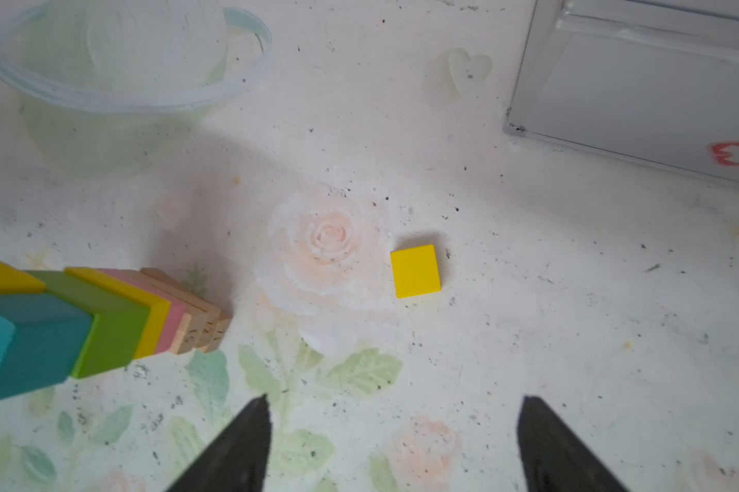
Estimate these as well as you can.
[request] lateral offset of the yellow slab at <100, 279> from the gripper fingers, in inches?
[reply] left 7 inches
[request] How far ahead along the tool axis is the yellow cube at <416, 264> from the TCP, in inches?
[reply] 5 inches
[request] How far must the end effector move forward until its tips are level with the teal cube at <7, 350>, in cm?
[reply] 3 centimetres
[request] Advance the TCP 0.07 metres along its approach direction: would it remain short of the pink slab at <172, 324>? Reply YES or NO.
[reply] YES
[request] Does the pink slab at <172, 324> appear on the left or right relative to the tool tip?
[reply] left
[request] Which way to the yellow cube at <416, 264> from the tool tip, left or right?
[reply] right
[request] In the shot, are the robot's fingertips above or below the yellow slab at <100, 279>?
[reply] below
